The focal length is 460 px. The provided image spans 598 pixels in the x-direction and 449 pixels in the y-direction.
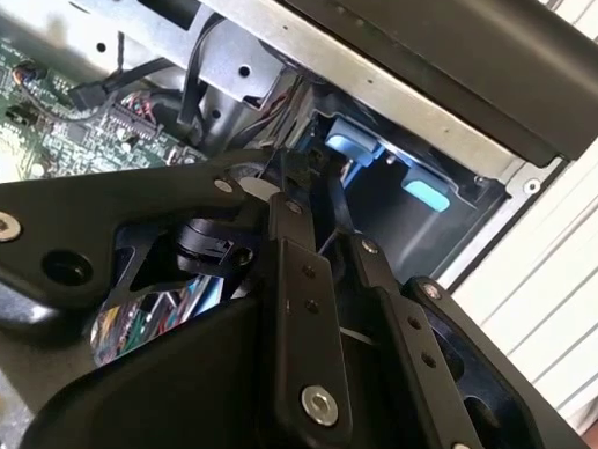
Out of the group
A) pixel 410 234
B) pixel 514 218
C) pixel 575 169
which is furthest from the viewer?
pixel 575 169

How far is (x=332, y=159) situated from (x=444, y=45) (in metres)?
0.051

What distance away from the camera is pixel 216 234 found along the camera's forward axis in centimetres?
10.4

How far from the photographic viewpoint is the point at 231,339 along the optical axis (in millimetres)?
77

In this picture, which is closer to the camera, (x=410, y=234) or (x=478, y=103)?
(x=478, y=103)

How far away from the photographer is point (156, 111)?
280mm

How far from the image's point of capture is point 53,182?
0.262 ft

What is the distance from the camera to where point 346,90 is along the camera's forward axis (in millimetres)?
131

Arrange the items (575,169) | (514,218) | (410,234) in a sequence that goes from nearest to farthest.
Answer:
(514,218), (410,234), (575,169)

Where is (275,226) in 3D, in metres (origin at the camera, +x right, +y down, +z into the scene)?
(-0.005, 0.000, 0.107)

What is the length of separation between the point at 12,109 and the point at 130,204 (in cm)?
24.6

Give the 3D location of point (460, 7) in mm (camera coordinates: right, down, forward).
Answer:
(43, -58, 120)

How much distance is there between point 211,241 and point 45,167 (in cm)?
24.8

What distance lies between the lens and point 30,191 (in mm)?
75

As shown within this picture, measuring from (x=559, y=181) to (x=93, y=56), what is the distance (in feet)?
1.056

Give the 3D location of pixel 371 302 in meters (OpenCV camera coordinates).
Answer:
(0.016, 0.017, 0.100)

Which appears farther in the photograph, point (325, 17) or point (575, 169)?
point (575, 169)

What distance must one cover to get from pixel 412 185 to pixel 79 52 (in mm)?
237

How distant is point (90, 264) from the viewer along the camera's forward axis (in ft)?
0.228

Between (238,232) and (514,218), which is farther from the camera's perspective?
(514,218)

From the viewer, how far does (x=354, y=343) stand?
0.294 feet

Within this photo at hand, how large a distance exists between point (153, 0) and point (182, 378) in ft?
0.568

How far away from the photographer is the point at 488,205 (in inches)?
6.15
